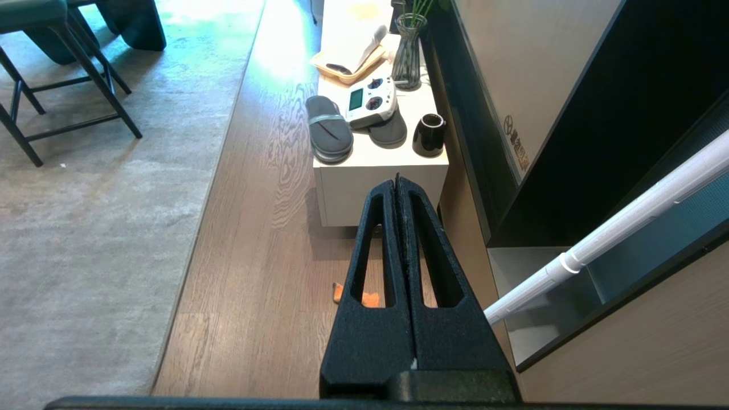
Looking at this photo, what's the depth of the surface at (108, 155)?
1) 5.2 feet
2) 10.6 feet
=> 1) 5.2 feet
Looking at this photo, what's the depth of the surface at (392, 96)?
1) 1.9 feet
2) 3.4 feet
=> 2) 3.4 feet
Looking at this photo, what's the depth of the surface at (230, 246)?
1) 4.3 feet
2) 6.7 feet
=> 1) 4.3 feet
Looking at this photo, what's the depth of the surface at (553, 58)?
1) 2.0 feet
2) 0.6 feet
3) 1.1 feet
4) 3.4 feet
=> 1) 2.0 feet
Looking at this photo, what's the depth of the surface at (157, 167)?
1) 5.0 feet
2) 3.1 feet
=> 1) 5.0 feet
